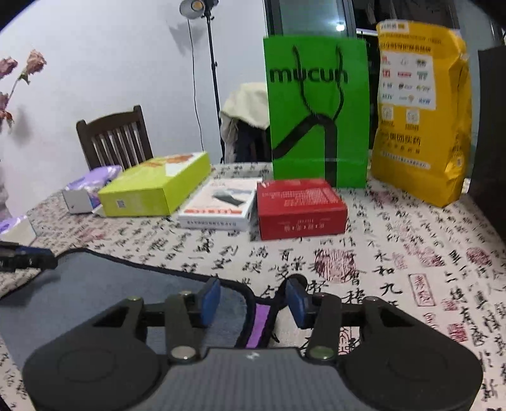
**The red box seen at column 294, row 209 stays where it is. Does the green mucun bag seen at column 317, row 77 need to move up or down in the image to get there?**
down

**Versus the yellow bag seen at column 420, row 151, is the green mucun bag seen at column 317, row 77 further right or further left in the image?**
left

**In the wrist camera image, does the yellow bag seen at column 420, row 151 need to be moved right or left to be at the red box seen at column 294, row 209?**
left

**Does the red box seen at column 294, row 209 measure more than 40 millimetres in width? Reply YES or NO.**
YES

